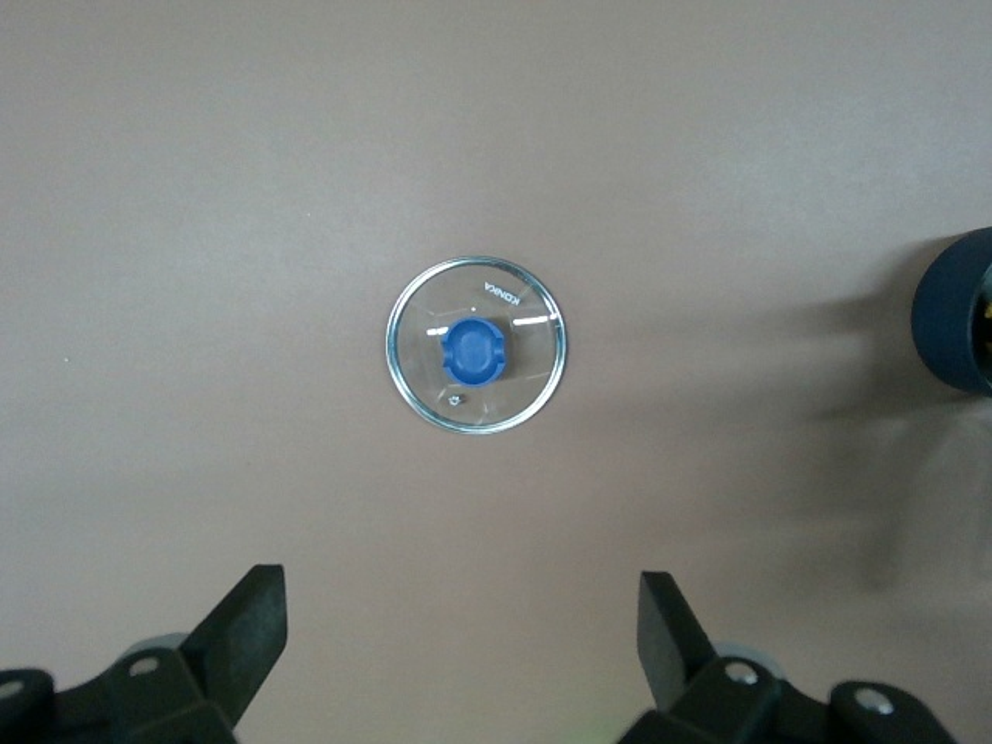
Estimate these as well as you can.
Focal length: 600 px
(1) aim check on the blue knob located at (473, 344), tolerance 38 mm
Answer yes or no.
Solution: No
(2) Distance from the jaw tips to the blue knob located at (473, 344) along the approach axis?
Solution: Approx. 0.371 m
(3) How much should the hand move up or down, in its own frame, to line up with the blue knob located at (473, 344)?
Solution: 0.060 m up
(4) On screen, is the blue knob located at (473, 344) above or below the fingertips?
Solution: Above
